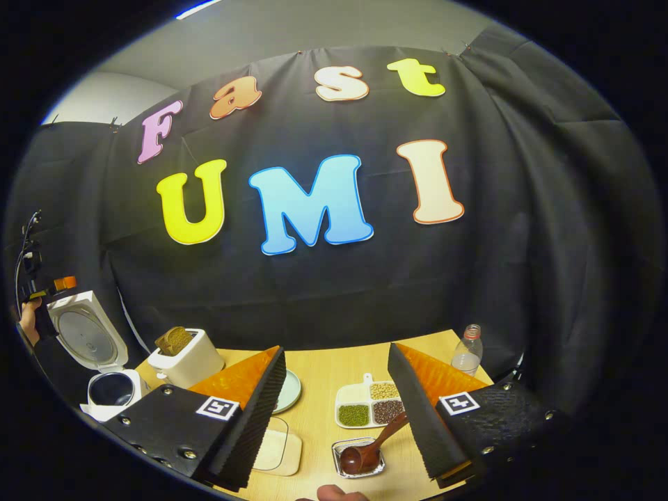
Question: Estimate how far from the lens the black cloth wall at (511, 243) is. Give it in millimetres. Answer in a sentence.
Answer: The camera sees the black cloth wall at (511, 243) at a depth of 576 millimetres.

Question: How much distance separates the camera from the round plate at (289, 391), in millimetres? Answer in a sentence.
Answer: The camera's distance to the round plate at (289, 391) comes out to 468 millimetres.

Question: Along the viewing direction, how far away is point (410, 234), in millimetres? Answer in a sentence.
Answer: From the look of it, point (410, 234) is 669 millimetres from the camera.

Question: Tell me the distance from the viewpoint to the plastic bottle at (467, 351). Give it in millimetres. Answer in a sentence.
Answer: The image puts the plastic bottle at (467, 351) at a depth of 318 millimetres.

